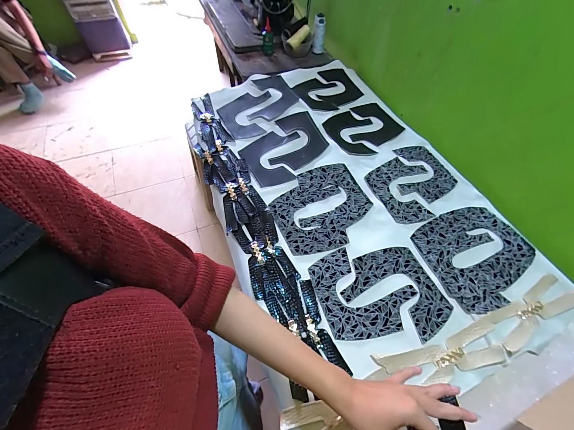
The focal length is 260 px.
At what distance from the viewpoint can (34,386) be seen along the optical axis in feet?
0.44

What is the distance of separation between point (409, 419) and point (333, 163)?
54.6cm

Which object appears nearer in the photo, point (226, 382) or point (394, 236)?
point (226, 382)

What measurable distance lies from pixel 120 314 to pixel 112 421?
6.2 centimetres

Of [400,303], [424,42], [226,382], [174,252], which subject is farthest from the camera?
[424,42]

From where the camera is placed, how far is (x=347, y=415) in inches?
11.83

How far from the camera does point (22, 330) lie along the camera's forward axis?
0.13 m

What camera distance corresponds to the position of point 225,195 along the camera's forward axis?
65.3 cm

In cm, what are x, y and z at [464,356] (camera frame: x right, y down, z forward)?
(31.8, 25.3, 46.1)

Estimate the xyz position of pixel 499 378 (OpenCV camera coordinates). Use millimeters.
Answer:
(376, 290, 456)

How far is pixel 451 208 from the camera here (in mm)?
627

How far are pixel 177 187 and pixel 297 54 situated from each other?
1081 millimetres

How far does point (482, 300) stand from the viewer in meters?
0.51

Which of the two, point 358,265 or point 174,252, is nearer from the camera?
point 174,252

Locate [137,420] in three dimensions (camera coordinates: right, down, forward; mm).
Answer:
(-96, 132, 165)

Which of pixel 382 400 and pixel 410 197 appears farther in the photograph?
pixel 410 197

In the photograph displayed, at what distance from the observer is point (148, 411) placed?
17.1cm

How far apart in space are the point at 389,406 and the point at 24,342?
0.34 metres

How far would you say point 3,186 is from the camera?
155 mm

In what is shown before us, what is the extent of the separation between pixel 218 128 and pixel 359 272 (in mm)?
578

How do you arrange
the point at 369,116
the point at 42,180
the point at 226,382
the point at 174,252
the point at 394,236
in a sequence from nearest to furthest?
the point at 42,180, the point at 174,252, the point at 226,382, the point at 394,236, the point at 369,116

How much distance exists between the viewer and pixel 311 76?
926mm

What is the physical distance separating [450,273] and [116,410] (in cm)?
58.5
